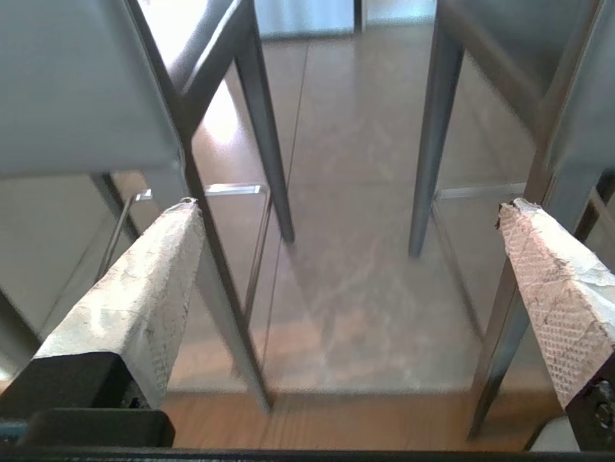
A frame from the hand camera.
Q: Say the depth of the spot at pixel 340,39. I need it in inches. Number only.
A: 73.5
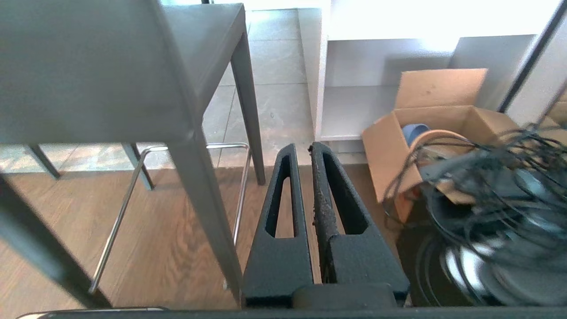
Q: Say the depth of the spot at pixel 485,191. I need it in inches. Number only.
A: 19.3
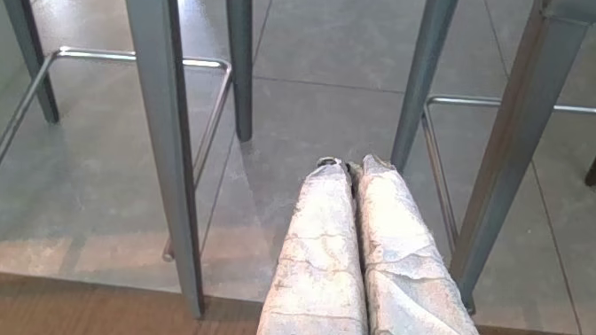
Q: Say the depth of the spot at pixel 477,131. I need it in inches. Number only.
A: 47.4
